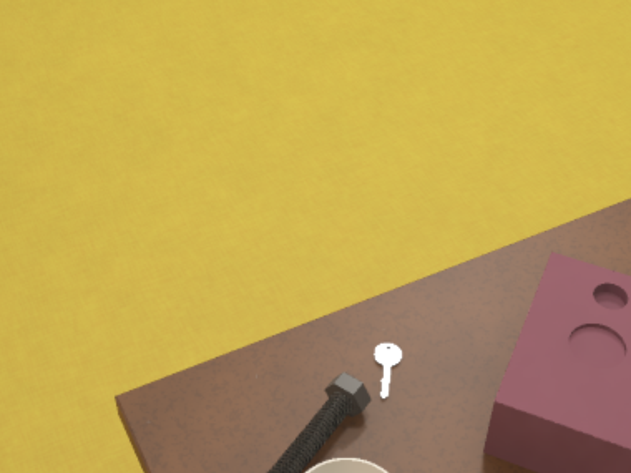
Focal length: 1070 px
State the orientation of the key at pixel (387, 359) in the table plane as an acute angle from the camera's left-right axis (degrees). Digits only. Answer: 82
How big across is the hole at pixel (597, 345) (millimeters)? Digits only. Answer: 43
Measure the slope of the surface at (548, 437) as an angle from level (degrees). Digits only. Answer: 90
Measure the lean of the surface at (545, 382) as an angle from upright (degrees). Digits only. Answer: 90
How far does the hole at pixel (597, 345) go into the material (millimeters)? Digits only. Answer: 5
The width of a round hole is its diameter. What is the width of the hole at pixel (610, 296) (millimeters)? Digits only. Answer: 27
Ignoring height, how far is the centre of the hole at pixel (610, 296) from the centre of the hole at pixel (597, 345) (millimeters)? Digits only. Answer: 53
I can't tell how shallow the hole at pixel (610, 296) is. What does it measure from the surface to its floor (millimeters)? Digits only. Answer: 11
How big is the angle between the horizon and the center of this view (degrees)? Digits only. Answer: 46
